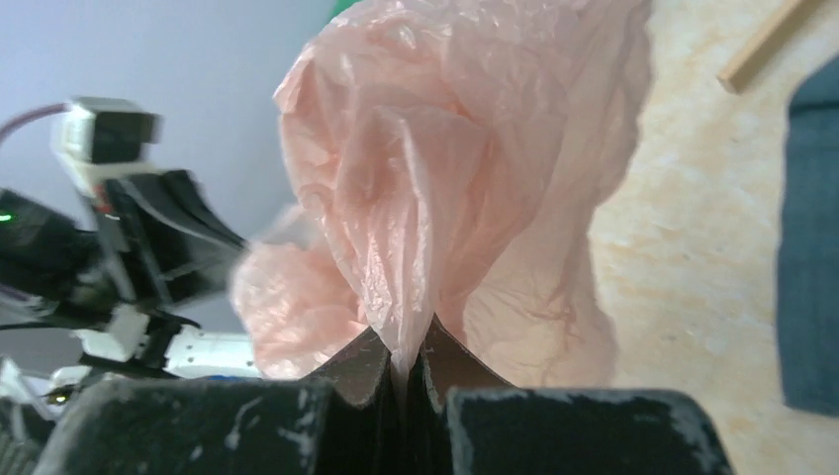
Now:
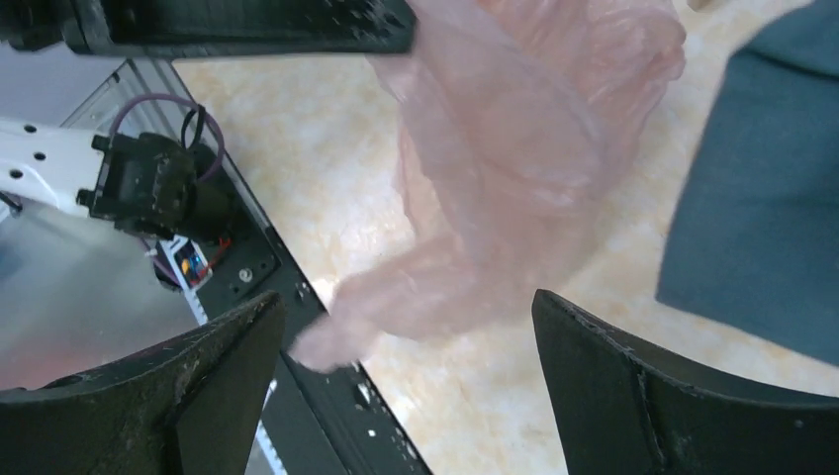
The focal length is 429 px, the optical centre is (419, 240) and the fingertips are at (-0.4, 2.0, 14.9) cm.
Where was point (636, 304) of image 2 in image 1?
[762, 413]
